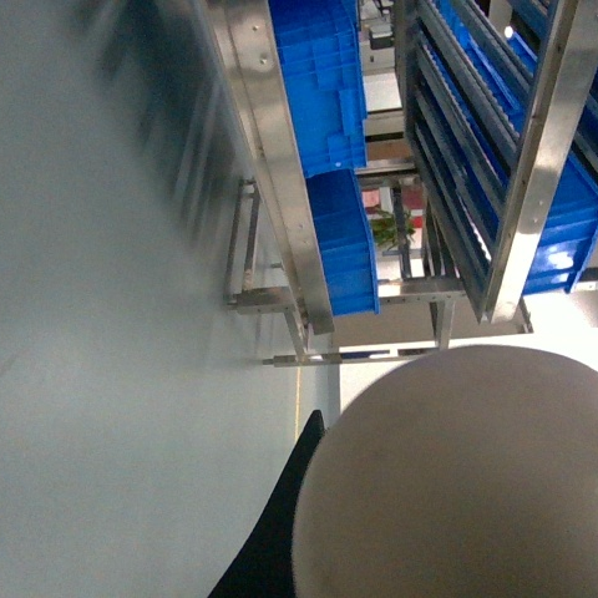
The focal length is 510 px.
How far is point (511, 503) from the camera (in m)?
0.077
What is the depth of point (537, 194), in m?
1.083
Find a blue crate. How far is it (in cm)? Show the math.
Location: (345, 239)
Opposite edges: (319, 248), (373, 238)
Size in the image = sqrt((373 - 319)**2 + (248 - 238)**2) = 55 px
Real size ~ 14.2 cm
Distance = focal length * real size / size in the image = 510 * 14.2 / 55 = 131.7 cm
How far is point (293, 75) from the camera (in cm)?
95.3
